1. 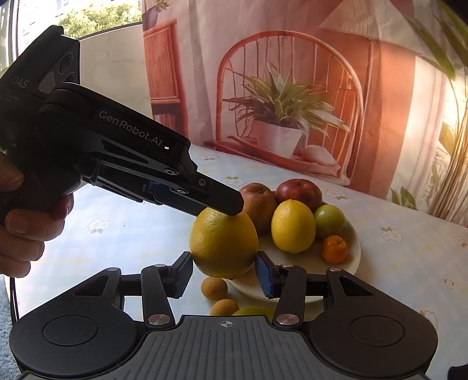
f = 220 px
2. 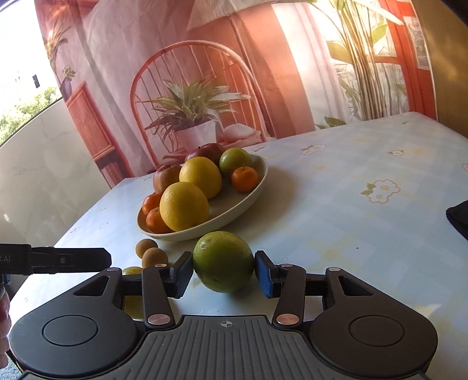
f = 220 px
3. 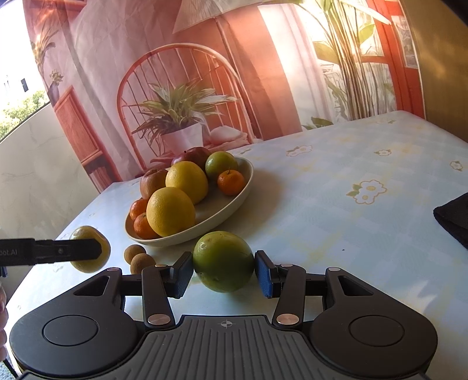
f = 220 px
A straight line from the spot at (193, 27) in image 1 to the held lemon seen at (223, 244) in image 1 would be 65 centimeters long.
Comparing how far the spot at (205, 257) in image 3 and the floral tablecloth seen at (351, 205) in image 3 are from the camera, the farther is the floral tablecloth seen at (351, 205) in image 3.
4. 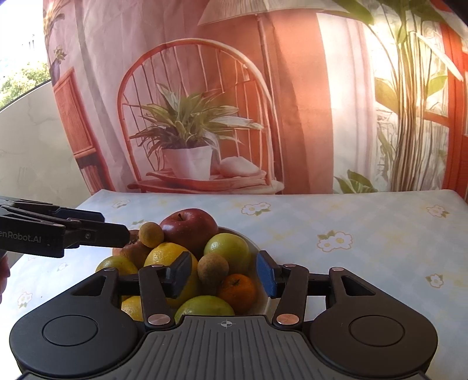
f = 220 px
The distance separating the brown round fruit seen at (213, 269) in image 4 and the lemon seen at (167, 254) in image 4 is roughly 4 centimeters.
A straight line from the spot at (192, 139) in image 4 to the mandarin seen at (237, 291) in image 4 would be 38 centimeters long.
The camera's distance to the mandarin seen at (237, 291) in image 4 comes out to 17 centimeters.
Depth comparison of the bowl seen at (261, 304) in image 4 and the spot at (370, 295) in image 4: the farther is the bowl seen at (261, 304) in image 4.
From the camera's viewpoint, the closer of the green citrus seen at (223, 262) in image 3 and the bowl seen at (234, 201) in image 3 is the green citrus.
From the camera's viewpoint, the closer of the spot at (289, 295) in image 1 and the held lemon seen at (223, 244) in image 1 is the spot at (289, 295) in image 1.
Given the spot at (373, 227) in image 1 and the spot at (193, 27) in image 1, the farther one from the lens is the spot at (193, 27) in image 1.
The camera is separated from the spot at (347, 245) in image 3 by 15 centimeters.
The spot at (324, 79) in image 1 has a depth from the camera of 39 centimeters.
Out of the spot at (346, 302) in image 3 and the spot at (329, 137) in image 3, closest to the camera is the spot at (346, 302) in image 3.
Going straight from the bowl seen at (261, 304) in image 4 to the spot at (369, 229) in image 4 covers 18 centimeters.
